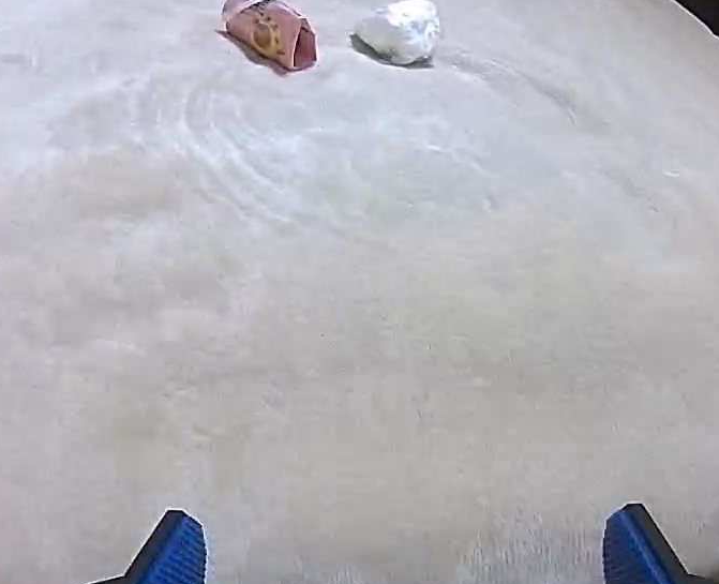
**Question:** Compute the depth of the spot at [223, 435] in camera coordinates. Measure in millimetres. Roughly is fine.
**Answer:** 196

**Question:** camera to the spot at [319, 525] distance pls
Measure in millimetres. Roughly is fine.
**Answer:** 190

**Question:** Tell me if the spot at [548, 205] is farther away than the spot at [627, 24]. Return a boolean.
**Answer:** false

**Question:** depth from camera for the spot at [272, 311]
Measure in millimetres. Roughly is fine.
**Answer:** 229

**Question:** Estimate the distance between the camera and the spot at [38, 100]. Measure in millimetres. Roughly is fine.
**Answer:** 279

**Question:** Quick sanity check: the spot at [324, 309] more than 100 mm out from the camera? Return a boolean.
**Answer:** true

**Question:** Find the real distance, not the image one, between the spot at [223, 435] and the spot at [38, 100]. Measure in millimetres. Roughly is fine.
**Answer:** 194

